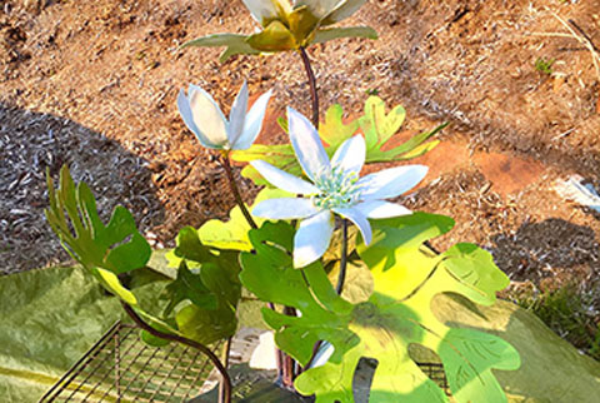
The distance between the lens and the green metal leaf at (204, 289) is 118.8cm.
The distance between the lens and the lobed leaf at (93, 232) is 113.3cm.
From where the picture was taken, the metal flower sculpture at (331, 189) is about 110.5cm away.
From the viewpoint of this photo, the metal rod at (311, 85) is 121.6cm away.
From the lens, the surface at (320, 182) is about 111.6cm away.
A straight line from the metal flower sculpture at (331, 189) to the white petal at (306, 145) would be 6.6cm long.
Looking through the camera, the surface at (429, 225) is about 112.6cm away.
